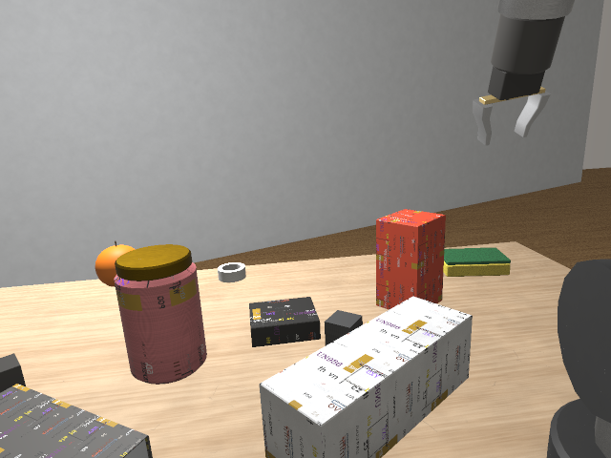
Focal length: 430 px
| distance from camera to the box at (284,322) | 0.54 m |
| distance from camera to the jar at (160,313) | 0.45 m |
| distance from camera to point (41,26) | 2.18 m |
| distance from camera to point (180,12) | 2.47 m |
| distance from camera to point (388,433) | 0.36 m |
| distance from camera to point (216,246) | 2.89 m |
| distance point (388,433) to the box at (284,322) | 0.21 m |
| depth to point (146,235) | 2.65 m |
